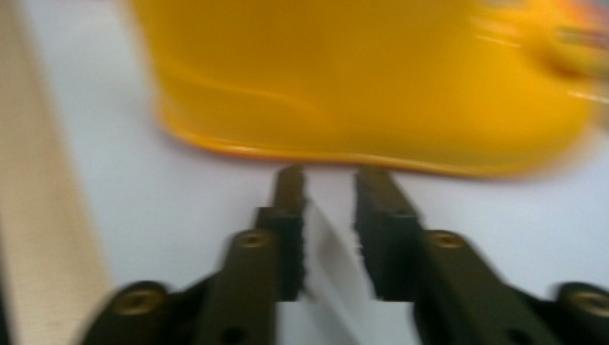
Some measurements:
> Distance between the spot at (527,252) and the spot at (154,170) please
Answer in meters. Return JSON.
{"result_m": 0.169}
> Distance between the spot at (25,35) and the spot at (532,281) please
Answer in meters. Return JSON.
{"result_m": 0.311}
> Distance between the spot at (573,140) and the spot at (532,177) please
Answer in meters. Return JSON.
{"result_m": 0.038}
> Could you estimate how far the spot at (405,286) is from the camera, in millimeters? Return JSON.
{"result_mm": 78}
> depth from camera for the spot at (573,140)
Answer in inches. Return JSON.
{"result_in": 6.4}
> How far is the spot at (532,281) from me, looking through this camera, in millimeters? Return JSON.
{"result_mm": 120}
